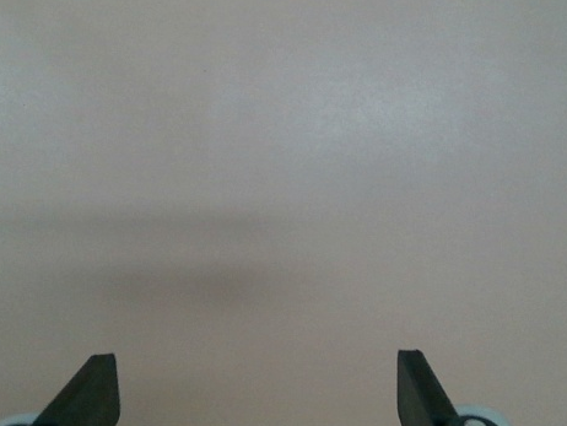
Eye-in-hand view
Would the spot at pixel (383,95) be more than 480 mm from the camera in this shot?
A. No
B. Yes
B.
So how far away from us is the spot at pixel (253,48) in this picture?
A. 301 mm
B. 621 mm
C. 146 mm
B.
Is the separation between the spot at pixel (165,349) and the camera under 2000 mm?
A. No
B. Yes
B.
Is the spot at pixel (282,275) out past 270 mm from the camera?
A. No
B. Yes
B.
How far is it from the spot at pixel (165,349) over to the spot at pixel (0,276)?
A. 120 mm
B. 524 mm
C. 251 mm
C.
How far is the spot at pixel (194,421) from me, looking through this camera?
A. 430 mm
B. 690 mm
C. 268 mm
D. 167 mm
B.
Give the depth of the spot at pixel (248,133) relative to the camera.
A. 429 mm
B. 290 mm
C. 635 mm
C.
